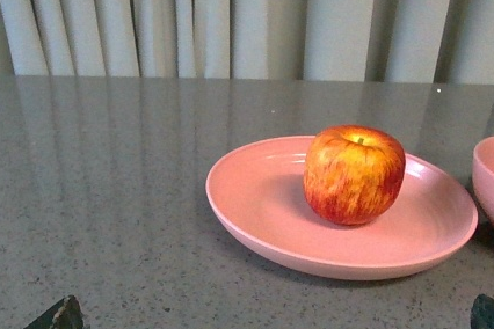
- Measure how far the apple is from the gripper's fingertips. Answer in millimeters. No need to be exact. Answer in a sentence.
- Right now, the apple is 216 mm from the gripper tips.
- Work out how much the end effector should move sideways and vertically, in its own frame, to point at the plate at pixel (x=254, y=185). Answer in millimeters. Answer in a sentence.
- Move the gripper 14 mm to the right and 108 mm down.
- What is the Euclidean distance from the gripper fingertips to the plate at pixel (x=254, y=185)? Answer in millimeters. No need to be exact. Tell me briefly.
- The plate lies roughly 283 mm from the fingertips.
